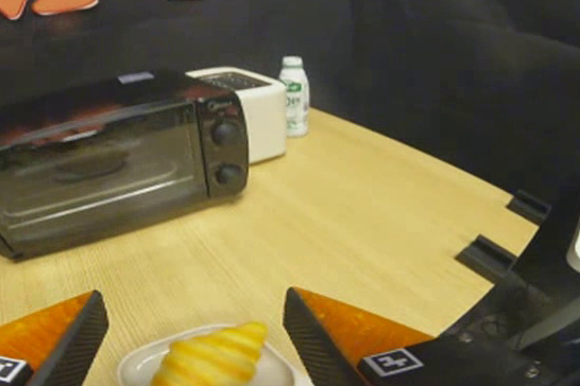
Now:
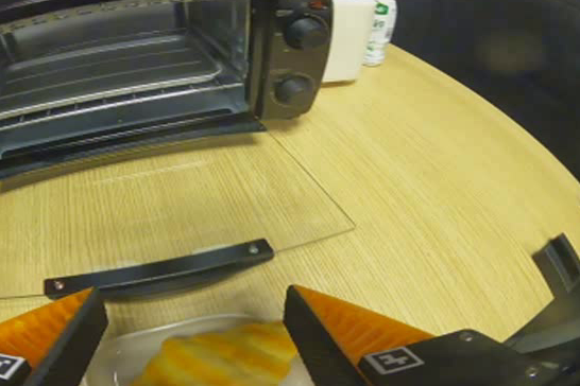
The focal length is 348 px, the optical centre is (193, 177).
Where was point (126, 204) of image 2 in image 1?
[125, 271]
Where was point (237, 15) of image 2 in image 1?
[179, 126]
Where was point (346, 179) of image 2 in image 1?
[283, 231]
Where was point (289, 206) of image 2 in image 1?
[242, 256]
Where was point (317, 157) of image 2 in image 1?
[258, 219]
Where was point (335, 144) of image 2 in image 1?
[271, 208]
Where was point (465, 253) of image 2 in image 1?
[391, 264]
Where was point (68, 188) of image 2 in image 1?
[79, 265]
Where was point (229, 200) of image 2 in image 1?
[199, 259]
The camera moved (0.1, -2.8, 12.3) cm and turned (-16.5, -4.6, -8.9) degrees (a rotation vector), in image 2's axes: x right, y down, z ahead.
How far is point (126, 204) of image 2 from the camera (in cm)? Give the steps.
Same point in image 1: (125, 271)
Lens distortion: too large to triangulate
Depth by eye ≈ 30.5 cm
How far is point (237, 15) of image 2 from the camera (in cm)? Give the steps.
Same point in image 1: (179, 126)
Lens distortion: too large to triangulate
Depth by eye ≈ 27.2 cm
